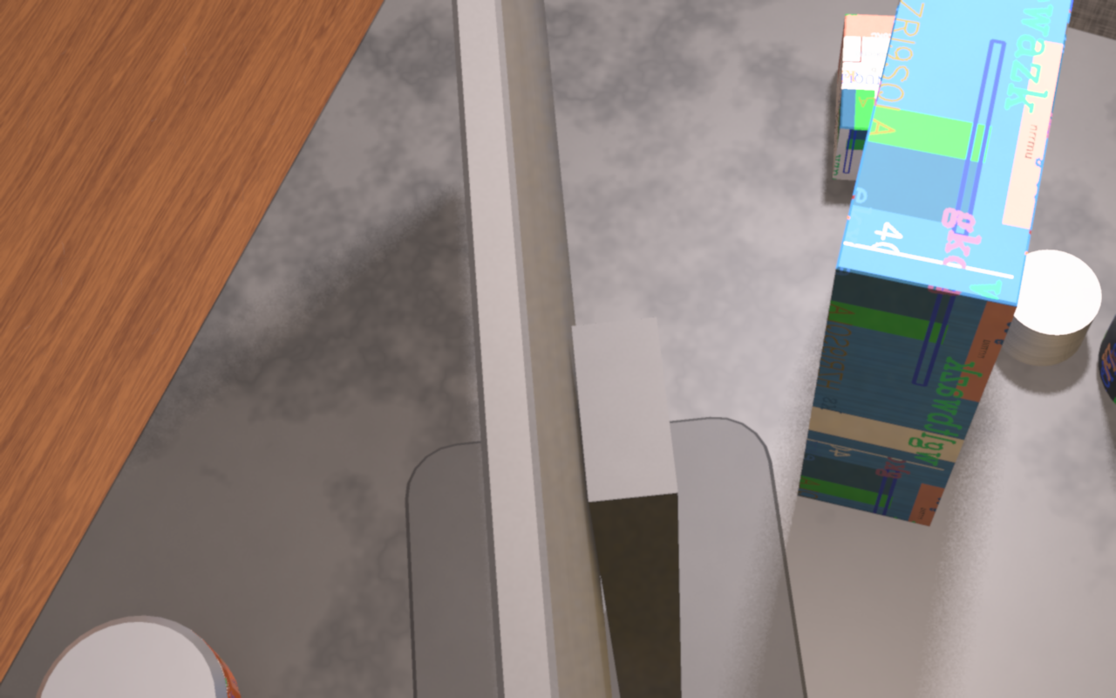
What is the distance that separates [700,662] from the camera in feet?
2.298

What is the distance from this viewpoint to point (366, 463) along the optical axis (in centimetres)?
76.3

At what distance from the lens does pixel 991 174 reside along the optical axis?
21.85 inches

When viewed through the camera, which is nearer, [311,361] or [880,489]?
[880,489]

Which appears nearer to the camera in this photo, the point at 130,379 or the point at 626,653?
the point at 626,653

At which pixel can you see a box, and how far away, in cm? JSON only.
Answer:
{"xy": [932, 249], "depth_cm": 54.4}

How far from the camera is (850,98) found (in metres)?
0.776

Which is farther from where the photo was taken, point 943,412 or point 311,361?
point 311,361

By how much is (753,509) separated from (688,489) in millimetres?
31

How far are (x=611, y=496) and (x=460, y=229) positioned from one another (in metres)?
0.385

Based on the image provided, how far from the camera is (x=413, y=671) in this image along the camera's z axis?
0.709 metres

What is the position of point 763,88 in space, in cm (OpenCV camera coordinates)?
(10.7, -13.5, 83.9)

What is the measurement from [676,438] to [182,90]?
3.818 feet

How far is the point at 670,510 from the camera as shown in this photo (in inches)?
18.16

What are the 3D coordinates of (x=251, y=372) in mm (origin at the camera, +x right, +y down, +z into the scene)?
(-150, 12, 789)

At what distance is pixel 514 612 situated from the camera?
0.706ft

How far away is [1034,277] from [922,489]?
12.3cm

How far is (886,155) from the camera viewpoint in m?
0.561
